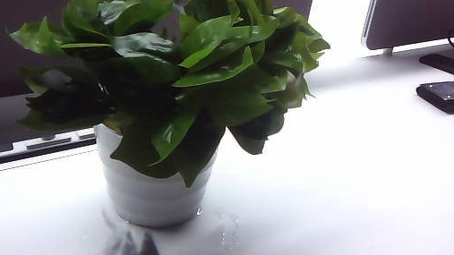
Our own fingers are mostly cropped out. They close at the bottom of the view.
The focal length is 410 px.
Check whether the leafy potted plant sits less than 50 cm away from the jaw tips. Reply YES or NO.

YES

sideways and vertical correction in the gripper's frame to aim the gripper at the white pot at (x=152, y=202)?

Move the gripper 1.8 cm left and 25.2 cm down.

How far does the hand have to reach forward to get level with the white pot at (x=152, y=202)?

Around 26.6 cm forward.

